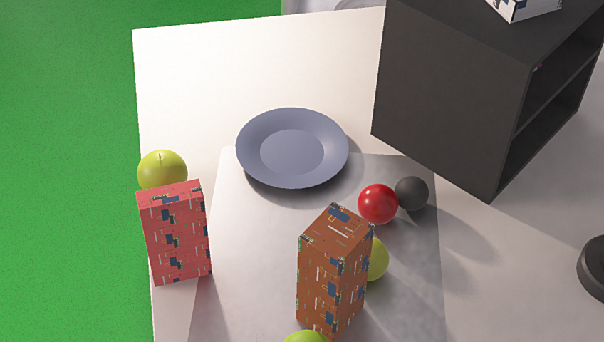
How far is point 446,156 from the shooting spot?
4.320ft

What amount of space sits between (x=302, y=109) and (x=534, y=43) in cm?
45.8

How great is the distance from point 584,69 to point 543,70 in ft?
0.435

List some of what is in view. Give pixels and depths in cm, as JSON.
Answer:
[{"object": "plate", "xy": [292, 147], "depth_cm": 139.0}]

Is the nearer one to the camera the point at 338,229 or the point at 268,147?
the point at 338,229

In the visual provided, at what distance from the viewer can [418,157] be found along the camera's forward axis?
1.369 metres

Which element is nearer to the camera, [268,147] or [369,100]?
[268,147]

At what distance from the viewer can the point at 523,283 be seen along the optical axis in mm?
1209

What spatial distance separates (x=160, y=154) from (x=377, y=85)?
0.382 m

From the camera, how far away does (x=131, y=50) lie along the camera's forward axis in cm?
289.6

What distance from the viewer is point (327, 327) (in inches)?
43.80

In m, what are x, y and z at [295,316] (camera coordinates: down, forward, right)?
(0.215, 1.160, -0.010)

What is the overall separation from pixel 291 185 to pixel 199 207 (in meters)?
0.258

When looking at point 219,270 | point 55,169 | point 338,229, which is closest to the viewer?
point 338,229

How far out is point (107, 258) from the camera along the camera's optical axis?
226.1 cm

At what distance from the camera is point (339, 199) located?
131.5cm

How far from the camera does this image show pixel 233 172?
1352mm

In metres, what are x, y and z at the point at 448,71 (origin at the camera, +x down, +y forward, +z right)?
(-0.152, 1.206, 0.225)
